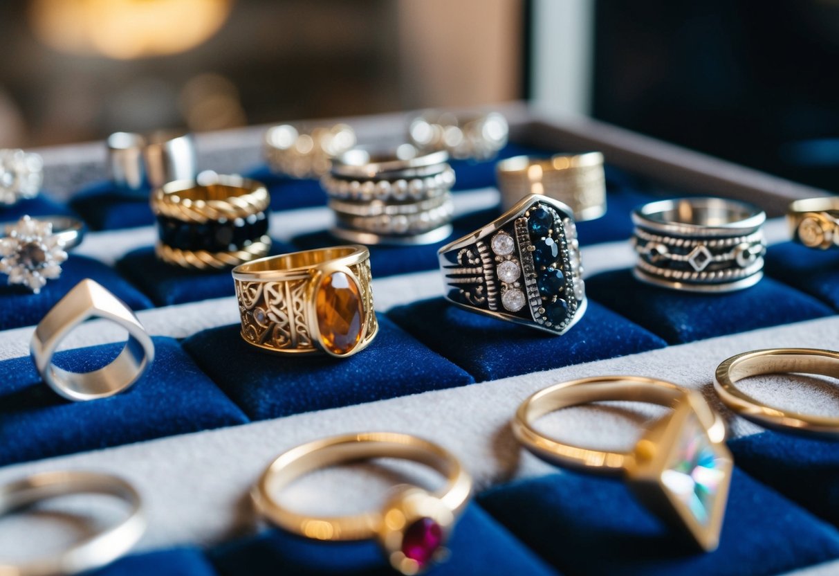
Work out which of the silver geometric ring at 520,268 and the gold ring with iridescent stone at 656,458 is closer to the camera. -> The gold ring with iridescent stone, I think.
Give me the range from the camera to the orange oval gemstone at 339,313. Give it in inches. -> 8.7 in, roughly.
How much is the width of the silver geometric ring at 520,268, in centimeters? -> About 2.2 cm across.
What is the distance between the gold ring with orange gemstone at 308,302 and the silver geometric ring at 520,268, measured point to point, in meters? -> approx 0.034 m
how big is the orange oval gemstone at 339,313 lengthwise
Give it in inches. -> Roughly 0.5 in.
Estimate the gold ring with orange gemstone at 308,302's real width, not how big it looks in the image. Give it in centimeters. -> I'd say 2.0 cm.
